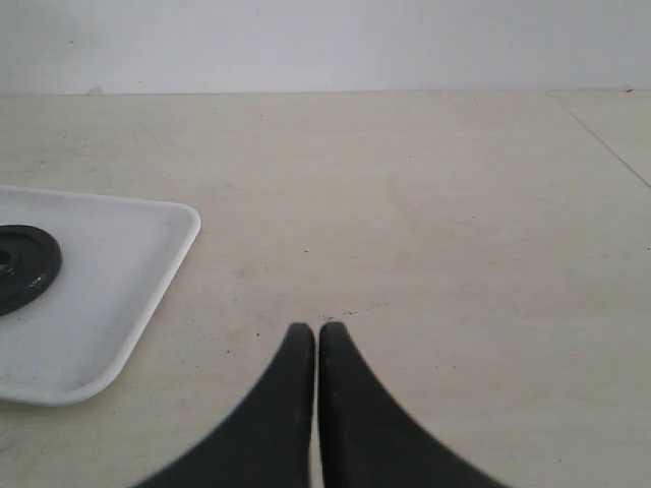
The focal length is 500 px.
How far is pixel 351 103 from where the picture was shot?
0.629m

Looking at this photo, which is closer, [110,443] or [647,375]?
[110,443]

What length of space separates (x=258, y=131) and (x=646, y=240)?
1.264ft

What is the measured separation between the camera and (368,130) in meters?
0.567

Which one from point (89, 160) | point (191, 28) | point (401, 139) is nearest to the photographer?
point (89, 160)

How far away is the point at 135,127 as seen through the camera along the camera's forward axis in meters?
0.563

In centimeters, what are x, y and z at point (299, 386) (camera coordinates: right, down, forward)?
(-0.4, 2.8, 8.6)

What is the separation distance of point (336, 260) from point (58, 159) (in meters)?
0.312

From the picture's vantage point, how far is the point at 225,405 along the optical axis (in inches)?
11.29

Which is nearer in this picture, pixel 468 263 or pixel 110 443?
pixel 110 443

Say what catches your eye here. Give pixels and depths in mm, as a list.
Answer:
- tabletop (600, 133): 569 mm
- plate (20, 266): 355 mm
- tray (154, 264): 380 mm

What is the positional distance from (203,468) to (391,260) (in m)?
0.333

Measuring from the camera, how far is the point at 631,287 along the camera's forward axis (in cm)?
37.1

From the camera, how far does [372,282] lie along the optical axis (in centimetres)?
36.9

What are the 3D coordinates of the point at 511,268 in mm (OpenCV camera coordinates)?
(142, 35, 384)

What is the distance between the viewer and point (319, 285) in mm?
366

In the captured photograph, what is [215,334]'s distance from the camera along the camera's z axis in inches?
12.88

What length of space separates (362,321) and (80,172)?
0.319 metres
